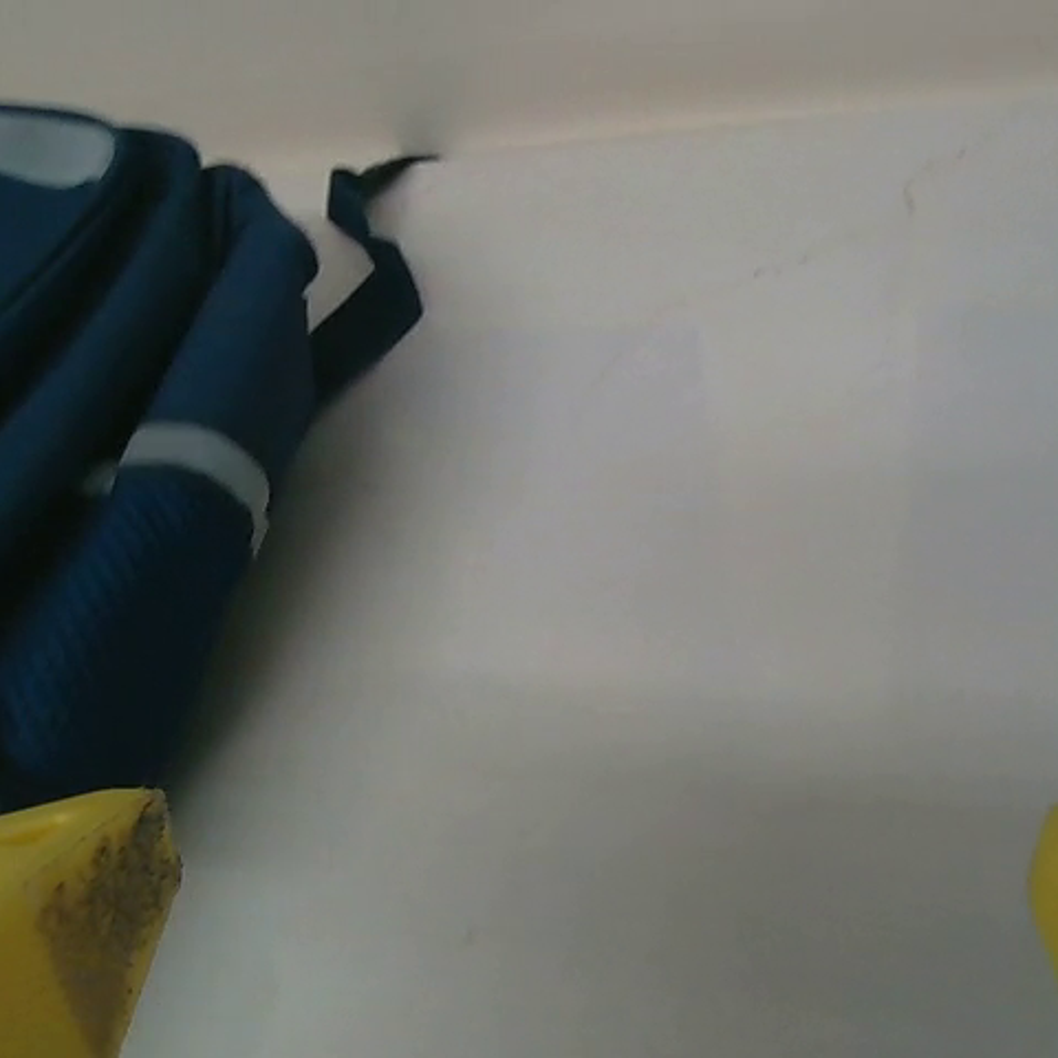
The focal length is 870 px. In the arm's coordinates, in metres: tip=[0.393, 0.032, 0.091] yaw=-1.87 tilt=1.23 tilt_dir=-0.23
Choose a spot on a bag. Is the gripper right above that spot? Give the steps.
Bag: pixel (113, 380)
Going straight down, the gripper lands at: (684, 1033)
Gap right in the image ≈ -0.127 m
Gap up in the image ≈ 0.133 m
Image right, in the arm's axes = (cos(yaw), sin(yaw)) = (cos(-1.87), sin(-1.87)) = (-0.295, -0.956)
Image up, in the arm's axes = (-sin(yaw), cos(yaw)) = (0.956, -0.295)
Move = gap right × image right + gap up × image up = -0.127 × (-0.295, -0.956) + 0.133 × (0.956, -0.295) = (0.165, 0.082) m
Target = tip + move = (0.393, 0.032) + (0.165, 0.082) = (0.558, 0.114) m
Length of the move = √(0.165² + 0.082²) = 0.184 m
Lined up (within 0.02 m)? 0.184 ≥ 0.02, so no
